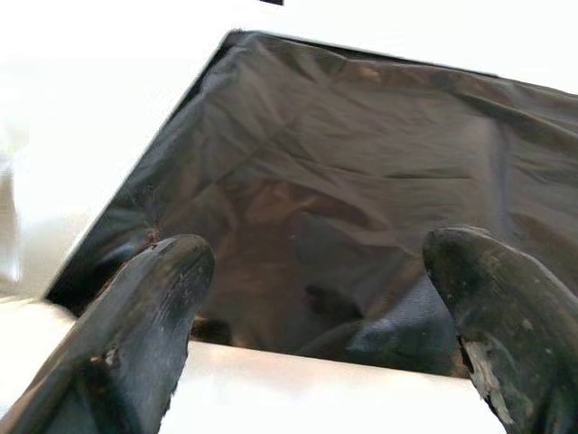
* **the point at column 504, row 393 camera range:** 0.070 m
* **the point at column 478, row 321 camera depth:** 0.076 m
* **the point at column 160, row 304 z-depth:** 0.068 m
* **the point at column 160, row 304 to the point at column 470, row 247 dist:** 0.067 m
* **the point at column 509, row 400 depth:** 0.069 m
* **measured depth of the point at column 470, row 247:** 0.082 m
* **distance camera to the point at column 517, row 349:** 0.065 m
